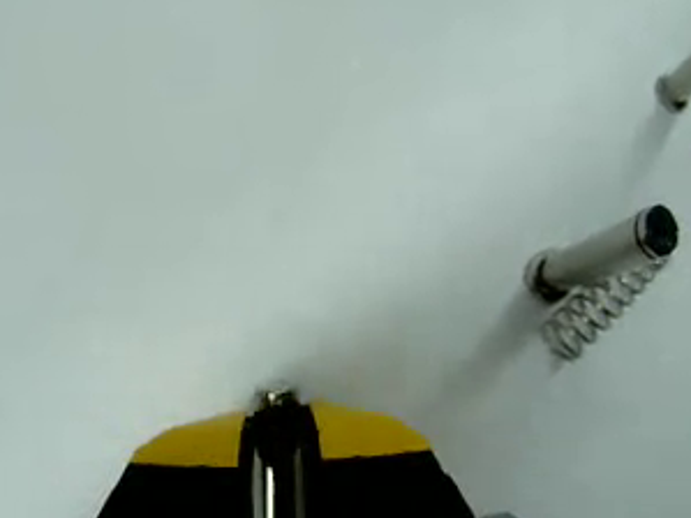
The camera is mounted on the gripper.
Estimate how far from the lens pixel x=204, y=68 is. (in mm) 151
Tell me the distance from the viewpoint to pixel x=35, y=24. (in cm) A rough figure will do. 15
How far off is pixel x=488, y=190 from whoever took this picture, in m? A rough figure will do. 0.15
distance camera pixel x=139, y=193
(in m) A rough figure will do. 0.14
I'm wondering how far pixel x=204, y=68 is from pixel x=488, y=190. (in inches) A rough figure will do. 4
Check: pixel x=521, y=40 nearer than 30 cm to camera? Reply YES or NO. YES
